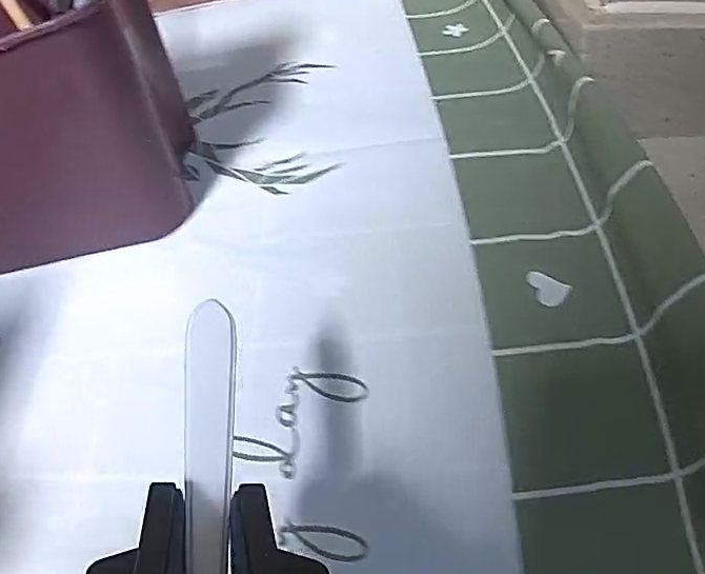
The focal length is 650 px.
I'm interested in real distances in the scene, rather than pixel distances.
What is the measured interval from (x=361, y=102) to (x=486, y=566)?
217 millimetres

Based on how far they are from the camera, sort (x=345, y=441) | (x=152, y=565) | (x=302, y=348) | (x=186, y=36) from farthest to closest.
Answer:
(x=186, y=36) > (x=302, y=348) > (x=345, y=441) > (x=152, y=565)

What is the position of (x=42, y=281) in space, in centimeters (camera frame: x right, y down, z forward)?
(-12.8, -0.4, 24.7)

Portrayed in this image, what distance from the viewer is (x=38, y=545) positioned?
0.167 m

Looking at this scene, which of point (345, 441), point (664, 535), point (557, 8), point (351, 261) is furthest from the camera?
point (557, 8)

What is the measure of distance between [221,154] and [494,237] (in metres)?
0.130

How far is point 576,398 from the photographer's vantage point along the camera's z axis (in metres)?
0.183

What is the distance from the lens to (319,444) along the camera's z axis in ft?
0.601

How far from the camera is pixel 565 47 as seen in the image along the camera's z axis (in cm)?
24.7

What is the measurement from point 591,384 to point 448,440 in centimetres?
4.8

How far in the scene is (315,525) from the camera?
0.166 meters

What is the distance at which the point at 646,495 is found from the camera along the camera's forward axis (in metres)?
0.158

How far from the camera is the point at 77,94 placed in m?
0.197

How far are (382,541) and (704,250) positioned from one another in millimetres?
158

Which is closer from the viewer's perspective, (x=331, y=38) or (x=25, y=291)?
(x=25, y=291)

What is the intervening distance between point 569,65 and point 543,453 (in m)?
0.154

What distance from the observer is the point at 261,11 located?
390 millimetres

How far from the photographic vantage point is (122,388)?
20.5cm

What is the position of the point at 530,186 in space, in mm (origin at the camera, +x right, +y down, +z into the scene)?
(70, -39, 244)

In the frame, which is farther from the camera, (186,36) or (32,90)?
(186,36)

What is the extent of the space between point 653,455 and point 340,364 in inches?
3.95

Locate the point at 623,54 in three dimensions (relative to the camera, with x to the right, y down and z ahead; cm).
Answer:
(11.3, -9.3, 23.5)

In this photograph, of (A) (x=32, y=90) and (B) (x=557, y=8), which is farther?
(B) (x=557, y=8)
